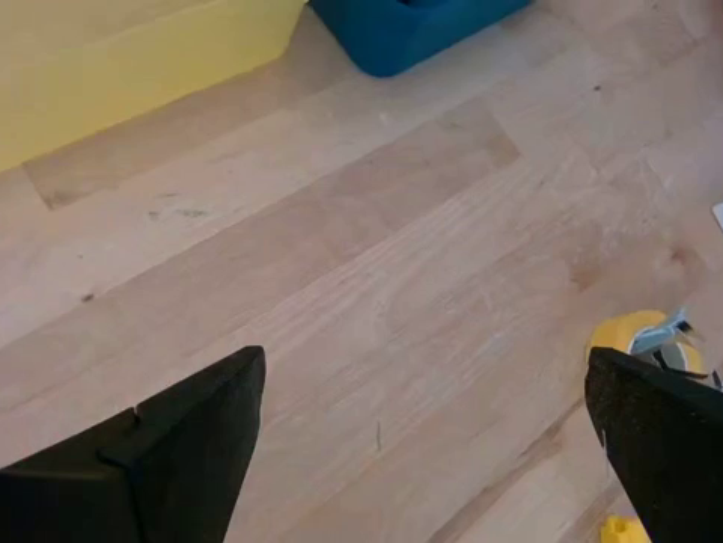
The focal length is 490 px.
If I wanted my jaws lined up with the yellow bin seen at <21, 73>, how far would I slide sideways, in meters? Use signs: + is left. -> 0.143
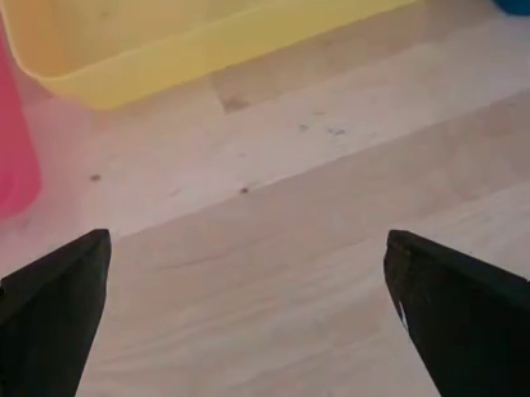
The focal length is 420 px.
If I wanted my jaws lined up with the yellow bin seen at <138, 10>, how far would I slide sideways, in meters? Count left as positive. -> 0.053
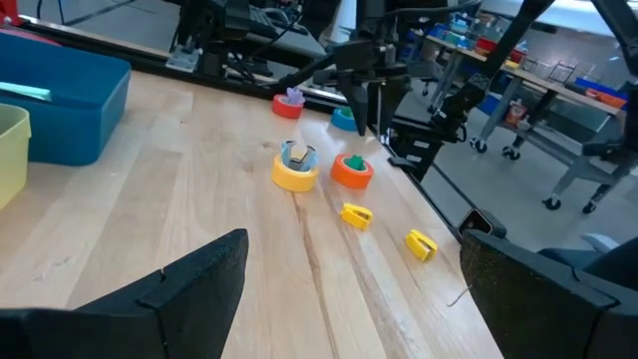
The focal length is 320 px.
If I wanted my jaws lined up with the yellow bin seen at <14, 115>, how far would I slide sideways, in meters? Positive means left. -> 0.275
